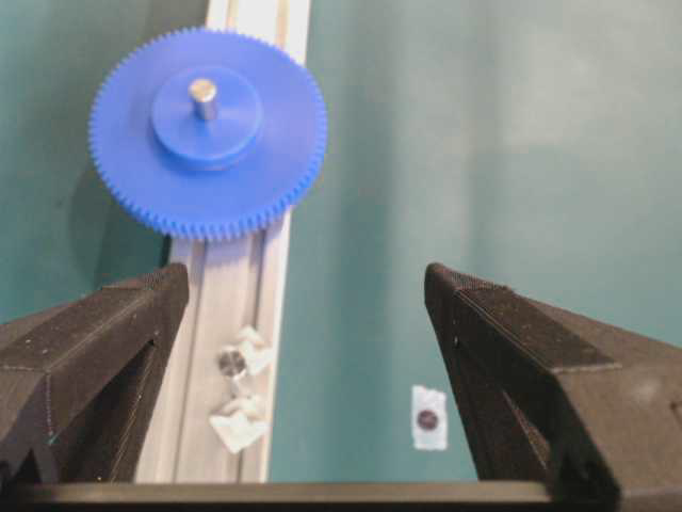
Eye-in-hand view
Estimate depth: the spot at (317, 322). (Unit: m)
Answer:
It's about 0.362m away.
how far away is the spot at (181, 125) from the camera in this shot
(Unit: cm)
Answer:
Somewhere near 32.4cm.
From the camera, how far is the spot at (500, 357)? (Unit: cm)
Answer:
I'd estimate 11.7cm.
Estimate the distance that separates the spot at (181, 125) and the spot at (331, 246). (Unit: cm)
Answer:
About 10.7cm.
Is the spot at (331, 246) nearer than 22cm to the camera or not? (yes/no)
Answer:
No.
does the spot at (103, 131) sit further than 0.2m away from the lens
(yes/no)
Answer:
Yes.
